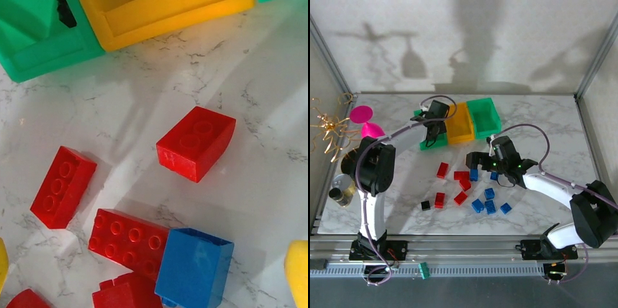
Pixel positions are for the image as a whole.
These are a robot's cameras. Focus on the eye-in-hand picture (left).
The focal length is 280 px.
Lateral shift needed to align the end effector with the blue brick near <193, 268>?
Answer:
That's 0.026 metres to the right.
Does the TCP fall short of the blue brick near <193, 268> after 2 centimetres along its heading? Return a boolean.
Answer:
true
